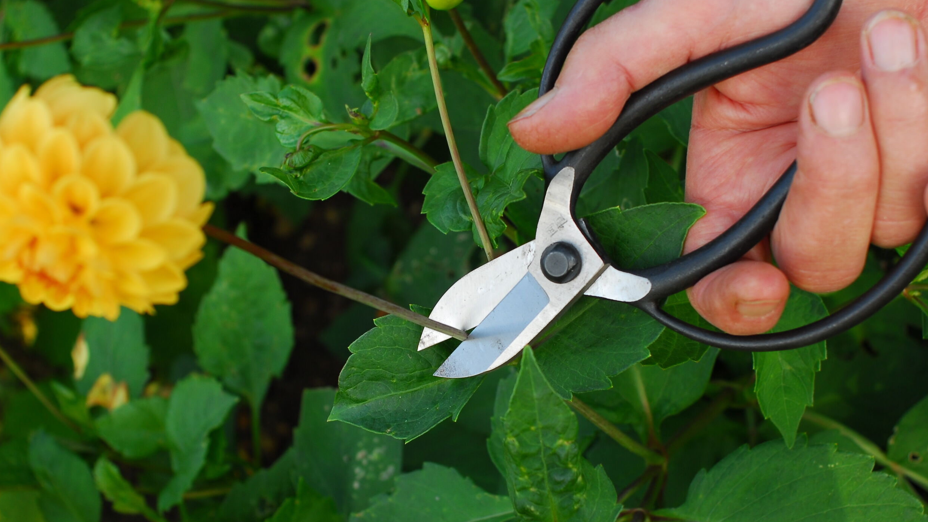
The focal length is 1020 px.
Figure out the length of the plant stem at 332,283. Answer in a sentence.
Physically, the plant stem at 332,283 is about 0.088 metres in length.
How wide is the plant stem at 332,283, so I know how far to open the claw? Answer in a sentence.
The width across the plant stem at 332,283 works out to 0.003 metres.
